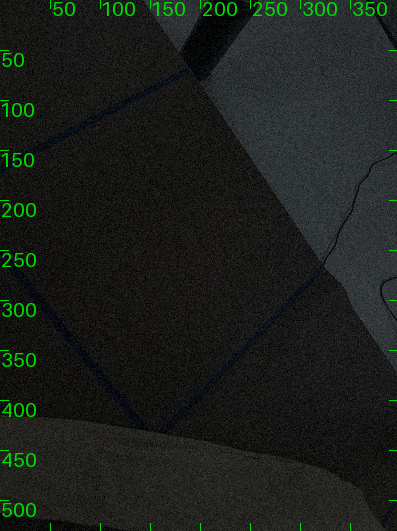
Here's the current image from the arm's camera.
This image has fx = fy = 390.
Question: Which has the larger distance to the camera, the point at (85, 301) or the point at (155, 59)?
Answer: point at (155, 59)

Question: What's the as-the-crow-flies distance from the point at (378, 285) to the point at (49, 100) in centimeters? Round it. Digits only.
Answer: 75

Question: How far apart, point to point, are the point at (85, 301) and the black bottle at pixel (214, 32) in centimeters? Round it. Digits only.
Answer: 48

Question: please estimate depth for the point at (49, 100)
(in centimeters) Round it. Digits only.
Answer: 53

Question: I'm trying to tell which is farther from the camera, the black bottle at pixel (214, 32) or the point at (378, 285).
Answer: point at (378, 285)

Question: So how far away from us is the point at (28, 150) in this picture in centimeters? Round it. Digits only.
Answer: 51

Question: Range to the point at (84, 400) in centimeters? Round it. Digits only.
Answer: 49

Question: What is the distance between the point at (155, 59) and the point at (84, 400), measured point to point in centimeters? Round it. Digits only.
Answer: 51

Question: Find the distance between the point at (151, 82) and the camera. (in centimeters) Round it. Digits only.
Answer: 59

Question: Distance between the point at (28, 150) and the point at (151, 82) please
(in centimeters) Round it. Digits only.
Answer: 22

